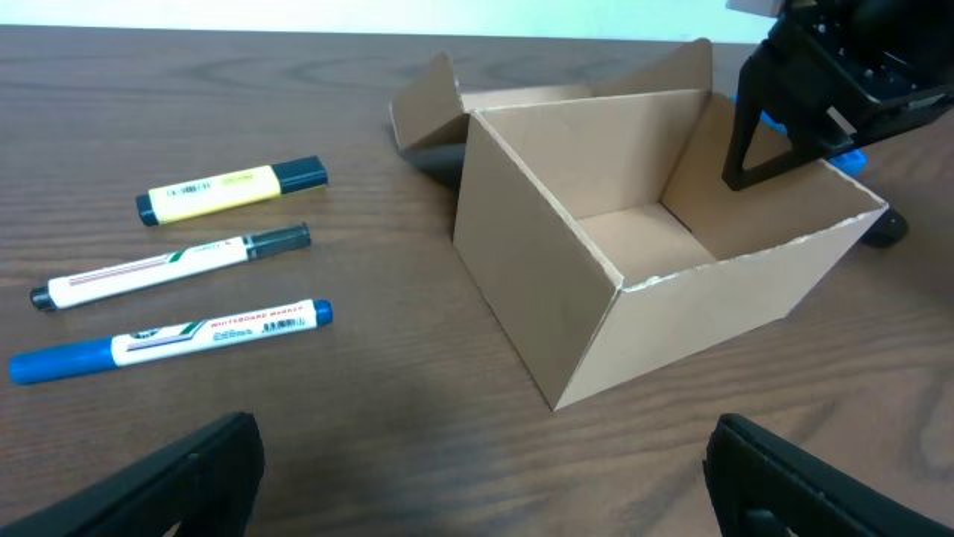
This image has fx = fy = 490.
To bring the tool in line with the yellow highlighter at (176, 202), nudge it left.
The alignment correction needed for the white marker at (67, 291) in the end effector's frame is 211 mm to the left and 46 mm down.
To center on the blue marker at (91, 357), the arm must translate left.
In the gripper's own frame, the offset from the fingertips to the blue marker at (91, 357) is 180 mm to the left, 62 mm down and 110 mm forward.
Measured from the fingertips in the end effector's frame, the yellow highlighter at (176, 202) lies 188 mm to the left, 22 mm down and 215 mm forward.
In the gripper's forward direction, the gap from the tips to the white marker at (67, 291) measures 143 mm.
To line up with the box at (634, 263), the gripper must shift right.
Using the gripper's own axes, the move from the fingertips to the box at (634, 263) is 109 mm to the right, 75 mm down and 240 mm forward.
